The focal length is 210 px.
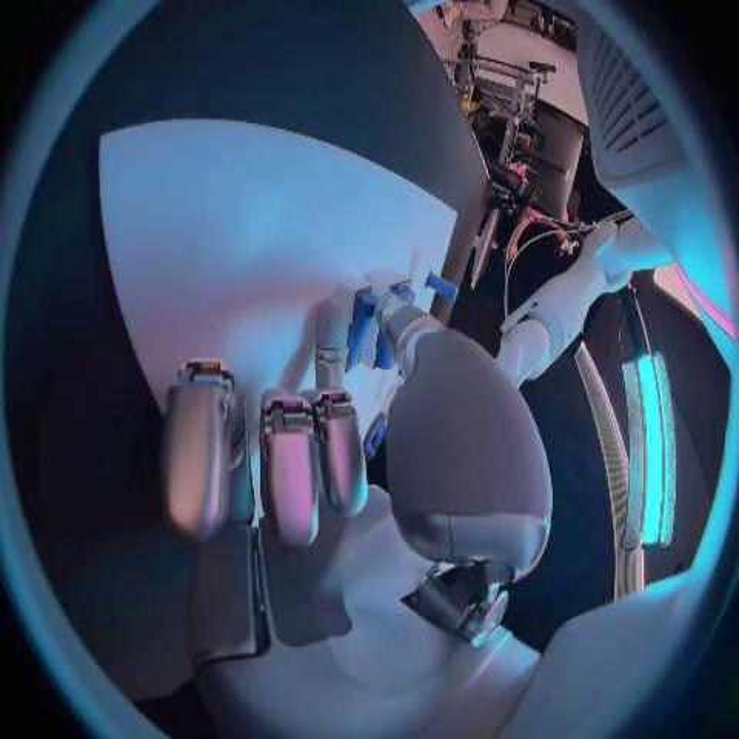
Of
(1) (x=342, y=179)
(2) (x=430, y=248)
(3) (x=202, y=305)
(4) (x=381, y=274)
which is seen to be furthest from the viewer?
(2) (x=430, y=248)

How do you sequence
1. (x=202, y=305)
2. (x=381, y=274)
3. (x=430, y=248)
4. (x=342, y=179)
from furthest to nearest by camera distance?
(x=430, y=248) → (x=381, y=274) → (x=342, y=179) → (x=202, y=305)

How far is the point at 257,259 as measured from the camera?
0.260 ft

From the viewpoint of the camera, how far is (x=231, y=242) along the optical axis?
2.63 inches

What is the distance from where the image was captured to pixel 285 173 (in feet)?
0.234

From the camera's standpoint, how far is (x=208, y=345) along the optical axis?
0.074 meters

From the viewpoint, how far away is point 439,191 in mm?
204

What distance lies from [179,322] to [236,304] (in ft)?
0.084

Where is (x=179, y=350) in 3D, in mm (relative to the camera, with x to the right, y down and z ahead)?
(-74, -6, 63)

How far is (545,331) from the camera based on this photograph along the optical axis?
0.300 m

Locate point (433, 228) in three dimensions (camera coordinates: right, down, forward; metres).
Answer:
(0.084, -0.137, 0.226)

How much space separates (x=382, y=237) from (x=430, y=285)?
5.23 inches

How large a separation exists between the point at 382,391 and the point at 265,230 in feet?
0.859

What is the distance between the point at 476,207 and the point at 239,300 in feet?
1.840

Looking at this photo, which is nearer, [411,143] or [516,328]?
[411,143]

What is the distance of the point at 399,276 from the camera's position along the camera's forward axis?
0.575ft

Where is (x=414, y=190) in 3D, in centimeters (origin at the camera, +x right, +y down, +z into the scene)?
(4.5, -12.8, 15.8)

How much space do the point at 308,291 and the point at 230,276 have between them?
47mm

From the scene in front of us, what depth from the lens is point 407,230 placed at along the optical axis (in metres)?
0.174

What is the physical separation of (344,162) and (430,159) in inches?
4.99

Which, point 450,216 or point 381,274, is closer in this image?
point 381,274

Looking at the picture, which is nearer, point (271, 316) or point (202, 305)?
point (202, 305)

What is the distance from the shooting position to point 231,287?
0.074 meters
